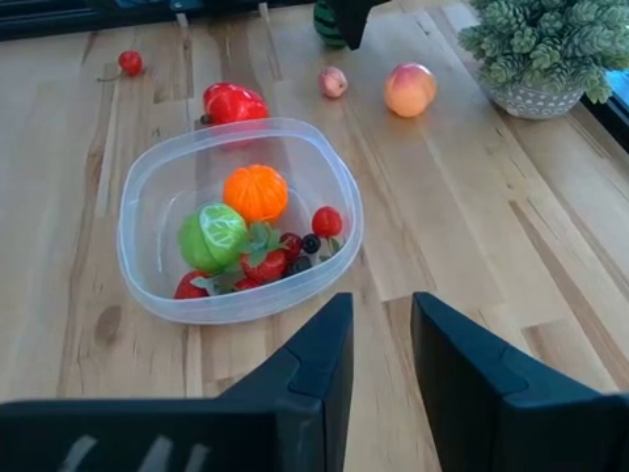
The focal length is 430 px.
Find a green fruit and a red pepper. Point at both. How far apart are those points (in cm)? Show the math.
Green fruit: at (212, 231), depth: about 29.4 cm
Red pepper: at (236, 104), depth: about 39.0 cm
Offset in the image plane: about 11.9 cm
Depth offset = 39.0 - 29.4 = 9.6 cm
Total distance = sqrt(offset in the image plane^2 + depth offset^2) = sqrt(11.9^2 + 9.6^2) = 15.3 cm
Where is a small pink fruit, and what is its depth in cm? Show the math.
Location: (410, 80)
Edges: (390, 108), (428, 70)
Apparent size = sqrt((428 - 390)^2 + (108 - 70)^2) = 54 px
Real size: about 5.2 cm
Distance = focal length * real size / apparent size = 430 * 5.2 / 54 = 41.4 cm
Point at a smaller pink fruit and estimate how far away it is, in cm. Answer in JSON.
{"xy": [332, 78], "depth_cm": 45.3}
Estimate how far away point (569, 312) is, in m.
0.312
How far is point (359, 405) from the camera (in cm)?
27.2
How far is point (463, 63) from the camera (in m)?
0.512
